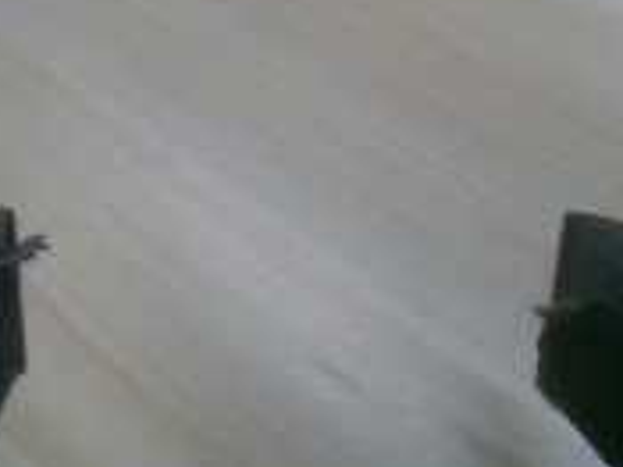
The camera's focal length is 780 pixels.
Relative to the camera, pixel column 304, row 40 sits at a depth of 0.167 metres.
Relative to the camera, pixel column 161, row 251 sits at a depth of 0.144 metres.
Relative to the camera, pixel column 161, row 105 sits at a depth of 0.160 metres.
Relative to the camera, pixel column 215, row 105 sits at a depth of 0.160 metres.
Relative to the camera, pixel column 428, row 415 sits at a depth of 0.130 metres.
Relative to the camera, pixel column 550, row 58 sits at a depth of 0.163 metres.
